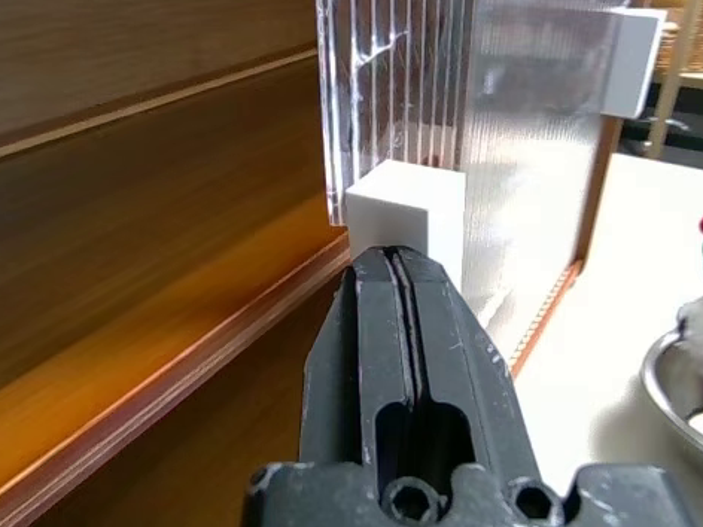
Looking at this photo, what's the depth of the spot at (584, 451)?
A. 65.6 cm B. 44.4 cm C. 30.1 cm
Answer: C. 30.1 cm
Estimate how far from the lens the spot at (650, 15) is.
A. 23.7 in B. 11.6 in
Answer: B. 11.6 in
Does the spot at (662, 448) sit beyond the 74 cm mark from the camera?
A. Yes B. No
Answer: B. No
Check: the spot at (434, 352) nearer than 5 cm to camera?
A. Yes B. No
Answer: B. No
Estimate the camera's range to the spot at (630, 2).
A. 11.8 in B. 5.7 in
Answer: A. 11.8 in
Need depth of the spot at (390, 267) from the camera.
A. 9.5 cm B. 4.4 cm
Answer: A. 9.5 cm
